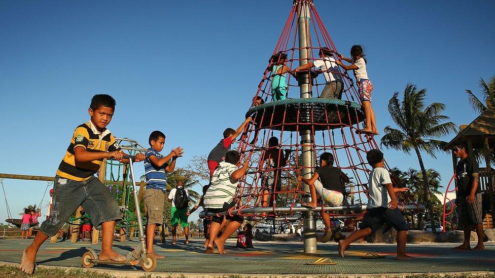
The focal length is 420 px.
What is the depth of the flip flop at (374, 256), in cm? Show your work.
Edge pixels: (360, 256), (386, 256)
Real size ≈ 29.9 cm
Apparent size = 386 - 360 = 26 px
Depth = focal length * real size / apparent size = 420 * 29.9 / 26 = 483.0 cm
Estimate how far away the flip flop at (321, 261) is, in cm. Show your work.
Edge pixels: (305, 263), (337, 263)
Real size ≈ 29.8 cm
Apparent size = 337 - 305 = 32 px
Depth = focal length * real size / apparent size = 420 * 29.8 / 32 = 391.1 cm
